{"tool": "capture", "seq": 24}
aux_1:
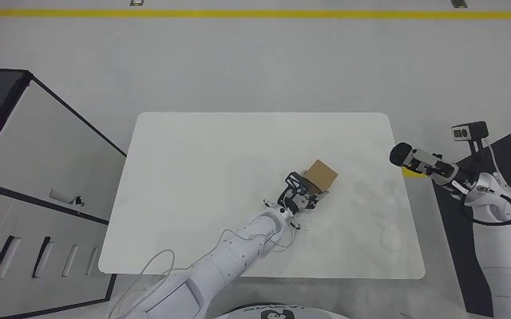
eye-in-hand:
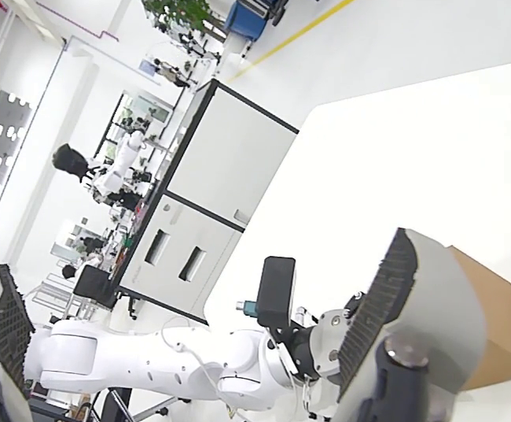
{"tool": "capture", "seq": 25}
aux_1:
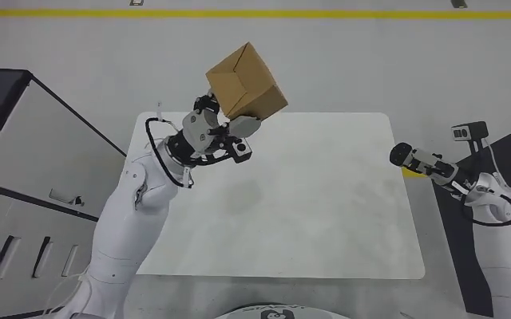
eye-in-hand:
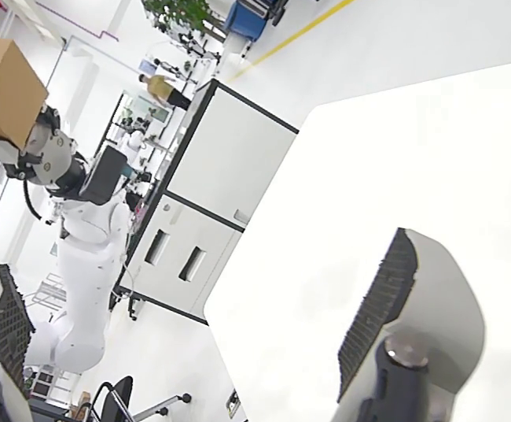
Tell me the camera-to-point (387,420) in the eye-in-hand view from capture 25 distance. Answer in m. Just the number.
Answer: 0.06
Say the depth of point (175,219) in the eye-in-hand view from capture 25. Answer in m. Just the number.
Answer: 1.21
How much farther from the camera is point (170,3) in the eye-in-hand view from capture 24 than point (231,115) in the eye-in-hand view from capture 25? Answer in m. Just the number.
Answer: 4.32
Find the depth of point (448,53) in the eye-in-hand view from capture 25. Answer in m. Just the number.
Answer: 1.86
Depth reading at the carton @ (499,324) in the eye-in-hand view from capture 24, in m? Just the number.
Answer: 0.30
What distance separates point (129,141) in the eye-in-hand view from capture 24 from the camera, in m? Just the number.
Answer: 2.39
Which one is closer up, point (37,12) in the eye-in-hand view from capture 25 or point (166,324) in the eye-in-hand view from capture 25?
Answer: point (166,324) in the eye-in-hand view from capture 25
